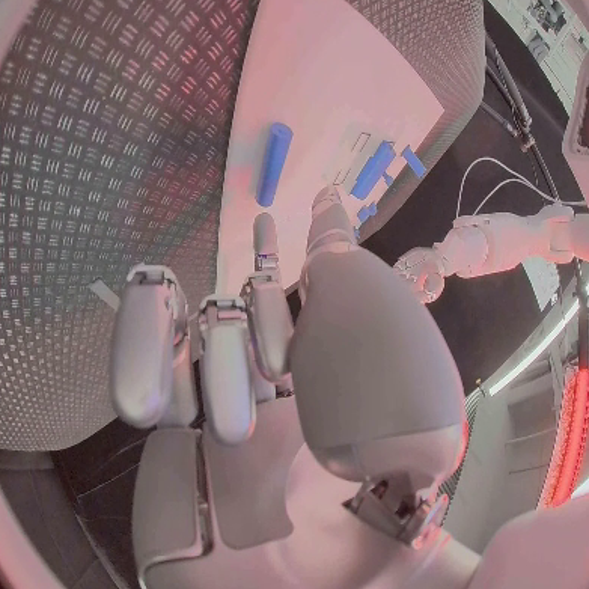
Q: depth of the point at [225, 223]
Tell me briefly.
A: Depth: 15.4 cm.
Q: which is deeper the point at [186, 124] or the point at [461, 124]
Answer in a sentence.
A: The point at [461, 124] sits farther back.
Q: What depth does the camera see the point at [437, 134] at? Answer in a sentence.
A: The depth is 32.1 cm.
Q: Which of the point at [258, 61] and the point at [220, 256] is at the front, depth-wise? Answer in a sentence.
A: The closer one is the point at [258, 61].
Q: Give the 3D distance separating the point at [437, 134] and the point at [350, 97]. Tell me briefly.
A: 37.4 cm or so.
